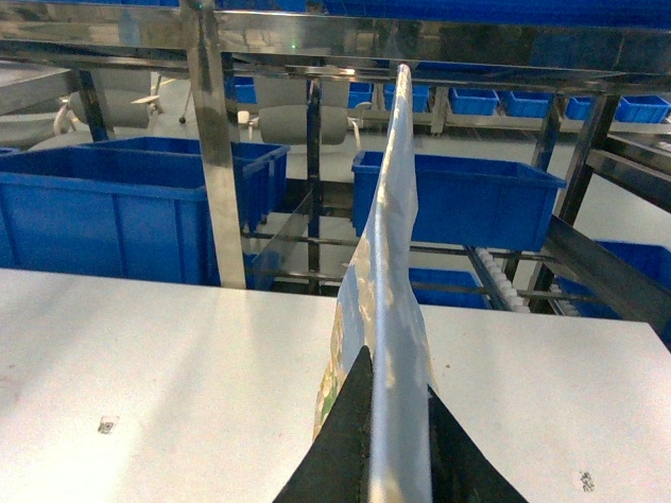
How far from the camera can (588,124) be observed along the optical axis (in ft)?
3.509

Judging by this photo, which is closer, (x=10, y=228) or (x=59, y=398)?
(x=59, y=398)

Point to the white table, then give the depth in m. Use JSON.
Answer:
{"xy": [167, 359], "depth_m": 0.498}

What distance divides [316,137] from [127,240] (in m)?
0.659

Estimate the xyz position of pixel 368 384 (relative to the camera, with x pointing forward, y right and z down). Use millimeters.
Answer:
(82, 7, 26)

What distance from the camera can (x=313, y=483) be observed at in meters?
0.061

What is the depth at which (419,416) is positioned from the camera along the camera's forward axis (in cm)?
7.4

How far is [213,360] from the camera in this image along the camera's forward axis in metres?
0.497

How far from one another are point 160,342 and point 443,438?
51.5 centimetres

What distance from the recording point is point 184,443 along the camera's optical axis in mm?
406

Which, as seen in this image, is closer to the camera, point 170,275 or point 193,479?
point 193,479

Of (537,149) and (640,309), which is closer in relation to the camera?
(640,309)

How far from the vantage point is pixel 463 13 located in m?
0.401

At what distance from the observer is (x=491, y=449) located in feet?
1.318

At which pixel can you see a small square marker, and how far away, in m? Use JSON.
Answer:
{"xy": [105, 427], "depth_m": 0.420}

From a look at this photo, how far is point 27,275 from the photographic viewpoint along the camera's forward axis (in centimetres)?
62.8

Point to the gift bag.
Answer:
(388, 284)

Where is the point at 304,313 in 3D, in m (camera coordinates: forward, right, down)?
(0.567, -0.041, 0.083)

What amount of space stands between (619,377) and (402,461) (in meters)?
0.535

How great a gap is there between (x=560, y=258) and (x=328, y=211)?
0.657 metres
